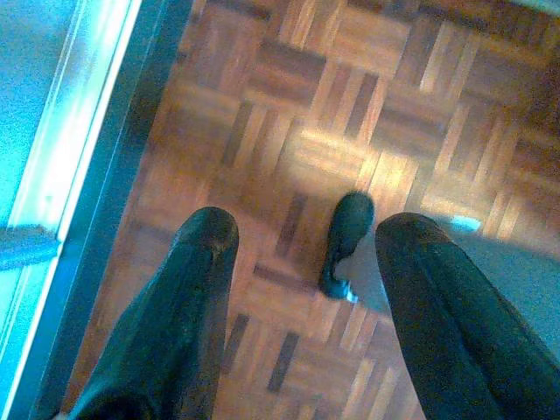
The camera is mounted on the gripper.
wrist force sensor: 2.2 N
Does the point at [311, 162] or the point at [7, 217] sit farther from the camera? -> Out of the point at [311, 162] and the point at [7, 217], the one further from the camera is the point at [311, 162].
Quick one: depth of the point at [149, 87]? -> From the viewpoint of this photo, the point at [149, 87] is 24 inches away.
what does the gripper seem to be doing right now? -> it's being held open above a wooden floor, without gripping anything.
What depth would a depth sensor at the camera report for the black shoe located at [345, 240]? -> From the look of it, the black shoe located at [345, 240] is 23 inches from the camera.
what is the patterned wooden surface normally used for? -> it's a floor, so it's normally for walking and standing on.
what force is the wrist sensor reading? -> the wrist sensor is reading 2.2 N.
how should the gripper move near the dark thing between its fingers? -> slowly and gently, without squeezing it
